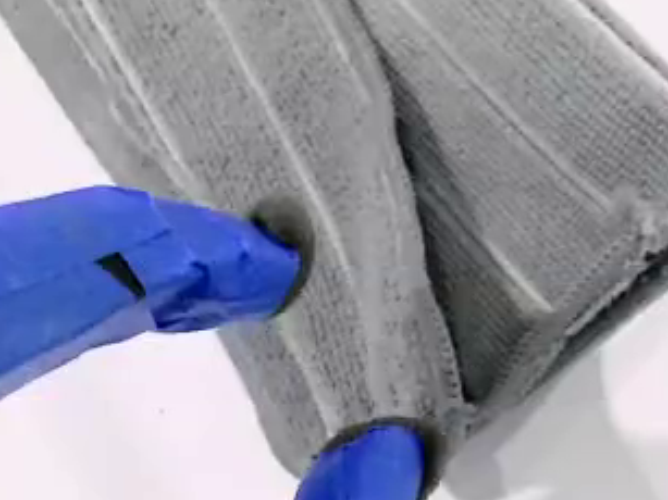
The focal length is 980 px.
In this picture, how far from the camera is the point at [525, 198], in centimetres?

Around 17.8cm.

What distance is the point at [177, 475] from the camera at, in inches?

Approximately 10.5in.

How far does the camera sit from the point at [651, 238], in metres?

0.161m or so.

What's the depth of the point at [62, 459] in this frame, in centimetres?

Looks like 29.8cm.

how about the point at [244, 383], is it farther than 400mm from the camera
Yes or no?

No

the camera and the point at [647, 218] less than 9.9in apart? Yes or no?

Yes

